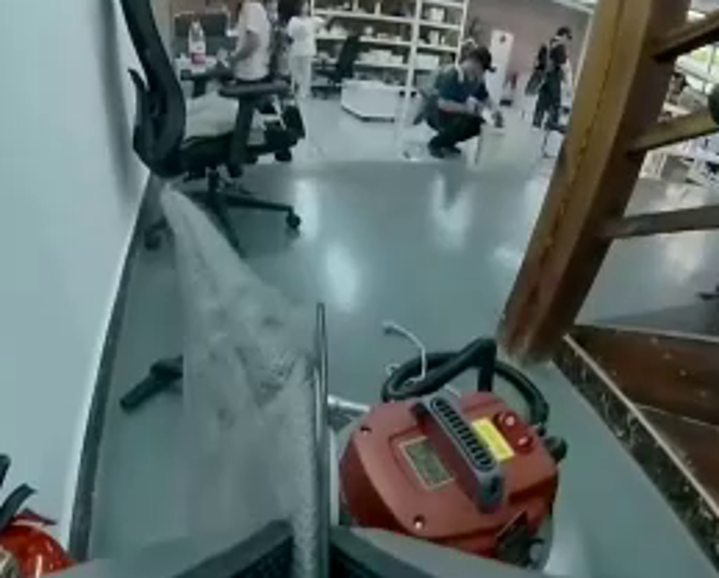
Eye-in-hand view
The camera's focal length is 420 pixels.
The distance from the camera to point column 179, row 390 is 999 mm.
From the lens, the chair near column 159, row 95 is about 1307 mm away.
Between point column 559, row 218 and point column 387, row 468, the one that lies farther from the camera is point column 559, row 218.
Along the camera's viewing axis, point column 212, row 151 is 1406 mm out.
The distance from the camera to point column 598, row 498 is 913 mm.
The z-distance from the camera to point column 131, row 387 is 982 mm.
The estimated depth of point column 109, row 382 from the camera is 964 mm.
